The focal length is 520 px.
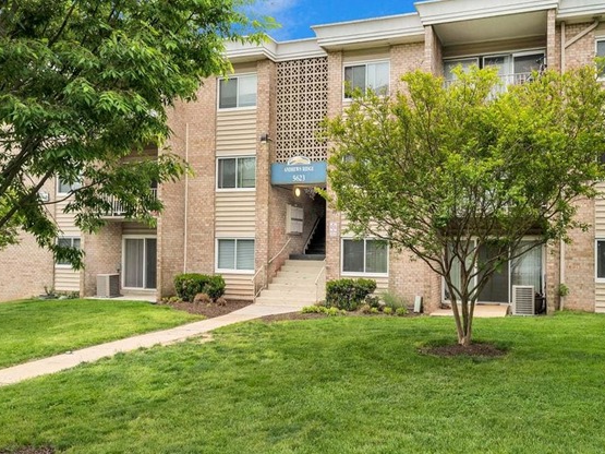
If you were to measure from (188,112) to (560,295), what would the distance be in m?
14.5

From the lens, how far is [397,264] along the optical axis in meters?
16.8

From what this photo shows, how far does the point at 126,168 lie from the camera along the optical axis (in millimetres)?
5759

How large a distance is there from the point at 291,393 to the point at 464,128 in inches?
188

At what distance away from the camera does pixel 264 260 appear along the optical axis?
18.8 m

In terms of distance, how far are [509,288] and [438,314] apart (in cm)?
308

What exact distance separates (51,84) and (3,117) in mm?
614

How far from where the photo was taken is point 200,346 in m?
10.4

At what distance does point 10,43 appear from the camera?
4315 millimetres

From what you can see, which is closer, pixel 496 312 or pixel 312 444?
pixel 312 444

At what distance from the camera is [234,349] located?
32.8 ft

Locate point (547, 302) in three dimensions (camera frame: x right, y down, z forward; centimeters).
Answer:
(707, 218, 1485)

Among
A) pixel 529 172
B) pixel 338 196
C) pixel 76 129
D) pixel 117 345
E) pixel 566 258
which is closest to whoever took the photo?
pixel 76 129

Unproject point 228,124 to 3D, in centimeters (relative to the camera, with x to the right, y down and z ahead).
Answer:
(-278, -383, 1962)

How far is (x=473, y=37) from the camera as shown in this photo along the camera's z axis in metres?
16.9

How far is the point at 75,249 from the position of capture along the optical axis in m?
5.78

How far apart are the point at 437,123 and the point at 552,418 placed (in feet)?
15.5

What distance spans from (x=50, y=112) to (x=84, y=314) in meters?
12.4

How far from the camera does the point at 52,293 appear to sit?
2122 centimetres

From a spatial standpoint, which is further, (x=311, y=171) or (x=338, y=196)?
(x=311, y=171)

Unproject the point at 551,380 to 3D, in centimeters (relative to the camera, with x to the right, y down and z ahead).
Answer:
(342, 211, 709)

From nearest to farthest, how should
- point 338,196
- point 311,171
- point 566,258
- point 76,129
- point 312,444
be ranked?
point 76,129
point 312,444
point 338,196
point 566,258
point 311,171

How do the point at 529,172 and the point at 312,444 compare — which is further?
the point at 529,172
